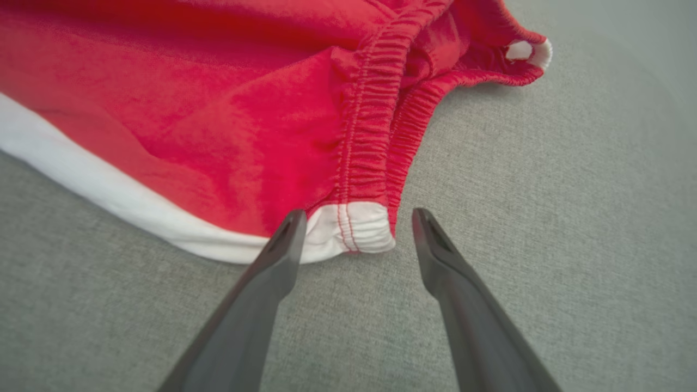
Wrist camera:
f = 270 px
1. Which of point (538, 89) and point (372, 140) is the camera farther from? Reply in plain English.
Point (538, 89) is the more distant one.
2. Is point (419, 212) nearer than 2 inches to the camera or not?
No.
3. How far away from the viewer does point (373, 284) sit? Reply in plain English.
The depth is 4.9 inches.
